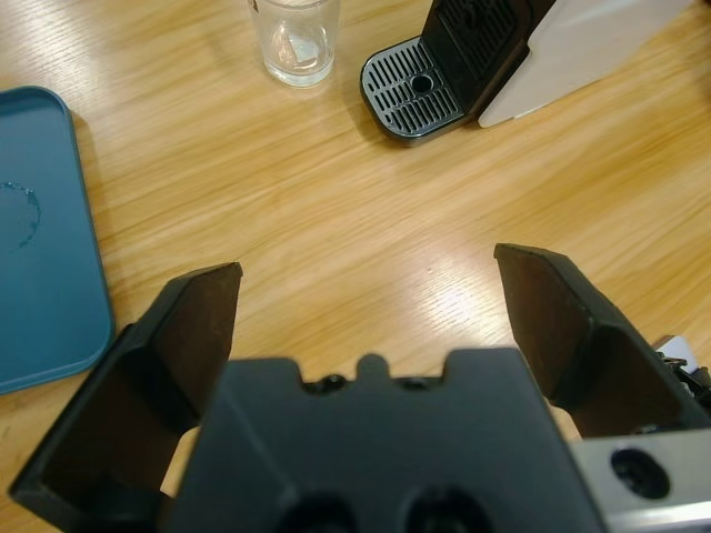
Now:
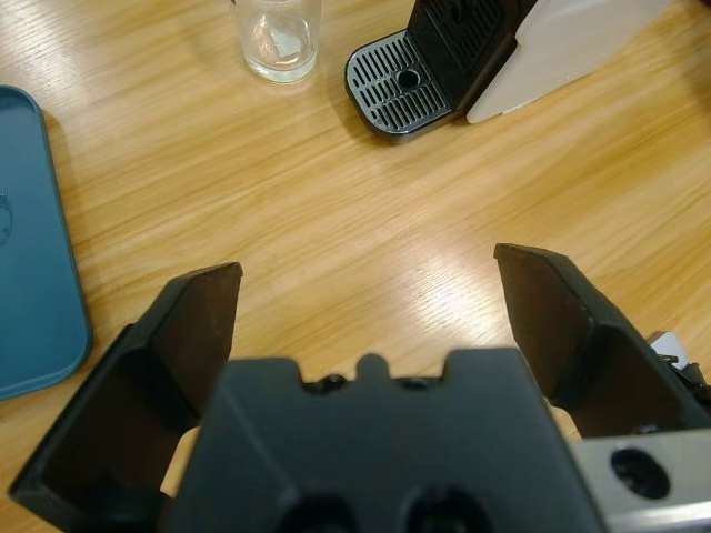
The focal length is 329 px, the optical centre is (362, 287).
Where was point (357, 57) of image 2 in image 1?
[372, 62]
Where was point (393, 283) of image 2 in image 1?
[404, 282]
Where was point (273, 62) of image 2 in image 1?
[292, 67]
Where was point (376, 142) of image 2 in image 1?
[389, 145]
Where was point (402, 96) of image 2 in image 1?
[416, 100]
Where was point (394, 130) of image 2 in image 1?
[408, 133]
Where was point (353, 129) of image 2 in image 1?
[367, 132]
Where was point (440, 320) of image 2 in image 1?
[449, 319]
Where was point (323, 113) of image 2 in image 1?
[339, 117]
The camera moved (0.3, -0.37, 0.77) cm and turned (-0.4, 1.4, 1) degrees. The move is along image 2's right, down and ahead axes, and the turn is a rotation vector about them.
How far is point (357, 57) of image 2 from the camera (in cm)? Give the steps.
In image 1: (372, 62)
Lens distortion: small
Corrected for the turn = (372, 62) rotated by (0.4, -1.4, -1) degrees = (360, 59)
Disparity in x = 360 − 357 = 3 px, too small to triangulate
Depth ≈ 27.8 cm
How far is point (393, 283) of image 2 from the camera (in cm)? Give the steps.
In image 1: (404, 282)
Lens distortion: small
Corrected for the turn = (404, 282) rotated by (0.4, -1.4, -1) degrees = (396, 279)
Disparity in y = 279 − 283 = -4 px, too small to triangulate
Depth ≈ 29.2 cm
